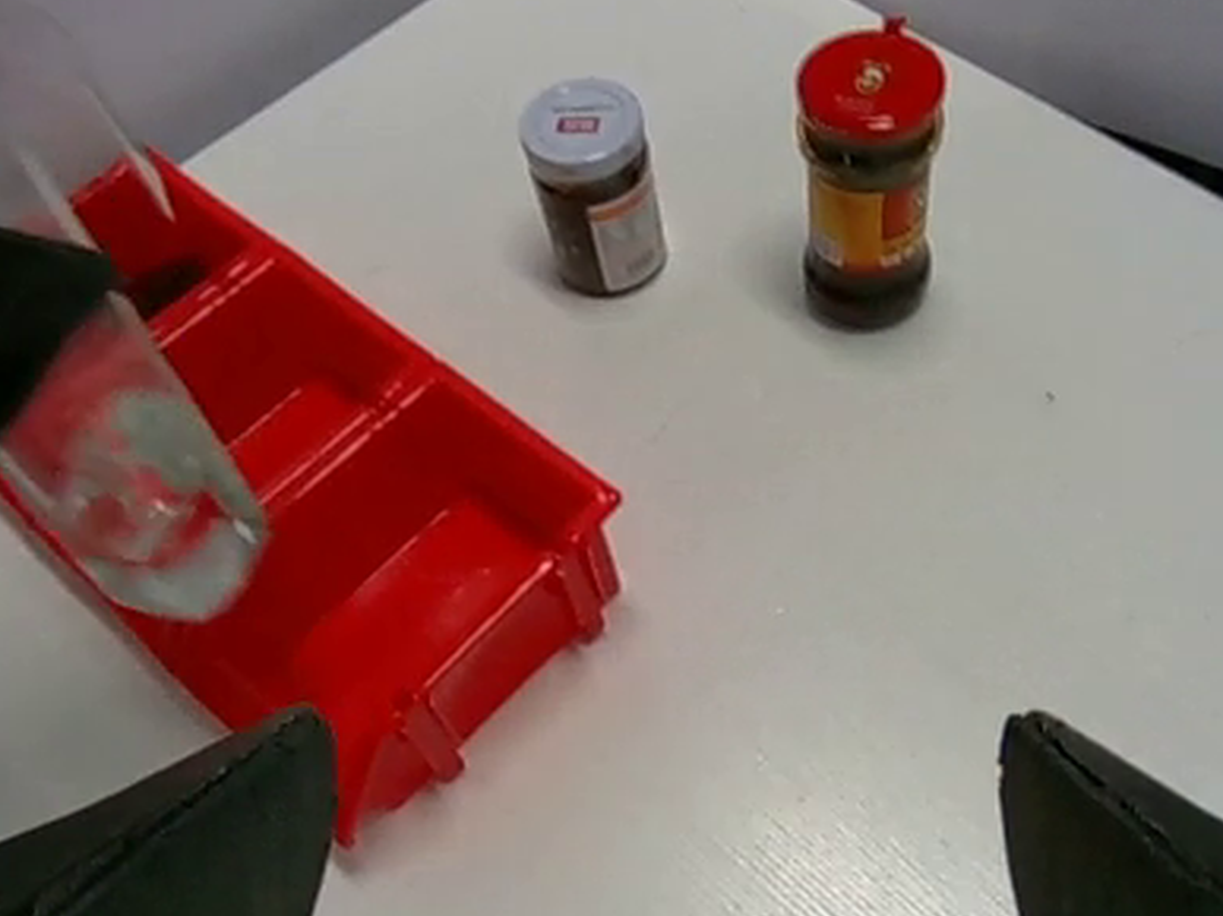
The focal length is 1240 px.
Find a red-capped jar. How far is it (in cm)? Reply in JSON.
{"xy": [876, 83], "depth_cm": 54.0}
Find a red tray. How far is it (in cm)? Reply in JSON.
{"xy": [440, 557], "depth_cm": 59.9}
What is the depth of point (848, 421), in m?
0.620
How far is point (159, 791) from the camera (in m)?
0.112
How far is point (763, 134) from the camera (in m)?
0.724
